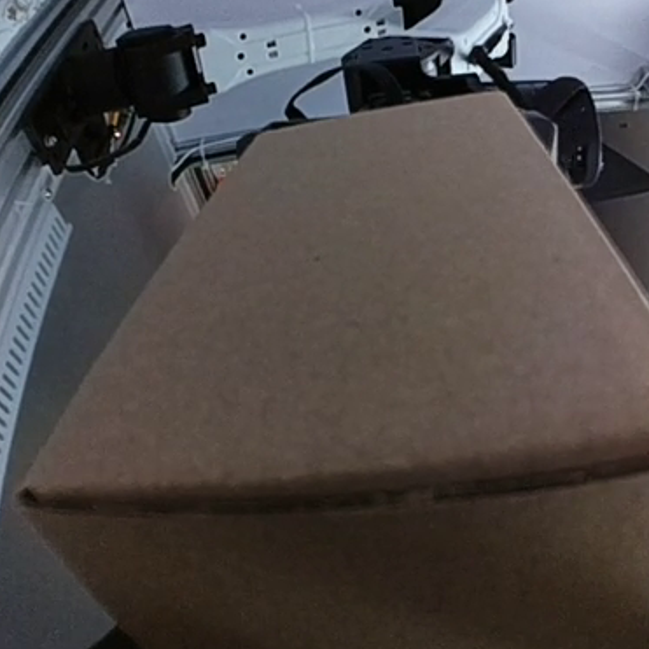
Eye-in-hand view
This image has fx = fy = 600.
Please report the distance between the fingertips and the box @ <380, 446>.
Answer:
61 millimeters
